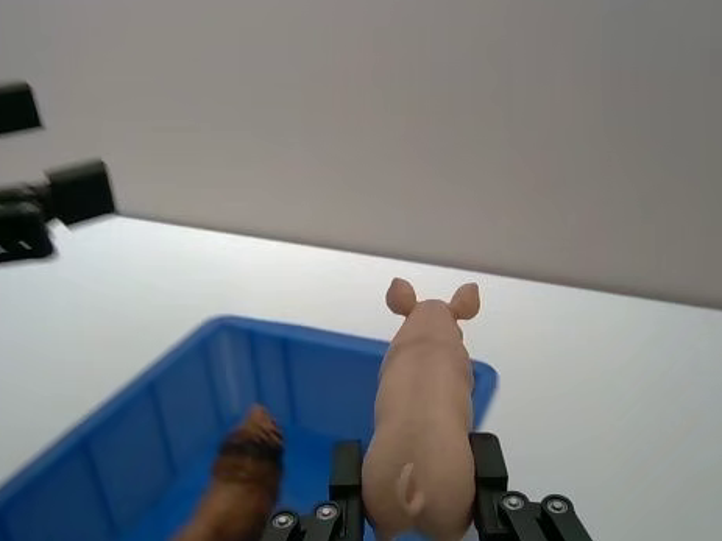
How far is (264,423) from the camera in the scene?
0.942 feet

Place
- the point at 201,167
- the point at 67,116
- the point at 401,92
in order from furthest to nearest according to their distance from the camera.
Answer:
the point at 67,116 → the point at 201,167 → the point at 401,92

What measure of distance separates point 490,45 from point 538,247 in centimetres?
18.1

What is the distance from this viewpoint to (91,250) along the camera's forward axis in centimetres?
66.9

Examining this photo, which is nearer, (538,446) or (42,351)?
(538,446)

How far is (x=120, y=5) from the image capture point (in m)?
0.644

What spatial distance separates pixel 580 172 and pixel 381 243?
0.212 meters

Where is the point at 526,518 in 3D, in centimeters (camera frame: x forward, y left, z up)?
(13.3, -3.7, -5.6)

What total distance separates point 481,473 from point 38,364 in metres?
0.447

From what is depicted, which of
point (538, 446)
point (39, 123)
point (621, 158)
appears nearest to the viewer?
point (39, 123)

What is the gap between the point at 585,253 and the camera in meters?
0.543

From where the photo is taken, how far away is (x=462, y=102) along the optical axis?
0.538 metres

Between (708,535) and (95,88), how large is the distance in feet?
2.335

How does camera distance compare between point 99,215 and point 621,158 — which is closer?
point 99,215

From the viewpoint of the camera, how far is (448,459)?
5.79 inches

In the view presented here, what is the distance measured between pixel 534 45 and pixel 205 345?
34.7 cm

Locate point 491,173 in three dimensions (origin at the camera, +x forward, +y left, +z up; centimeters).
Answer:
(55.3, -11.9, 8.7)

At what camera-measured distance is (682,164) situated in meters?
0.477

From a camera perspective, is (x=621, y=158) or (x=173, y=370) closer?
(x=173, y=370)

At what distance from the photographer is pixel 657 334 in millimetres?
470

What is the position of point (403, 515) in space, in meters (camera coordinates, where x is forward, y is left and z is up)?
(0.143, -0.010, -0.058)

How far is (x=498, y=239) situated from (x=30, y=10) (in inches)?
22.21

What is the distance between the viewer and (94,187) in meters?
0.218
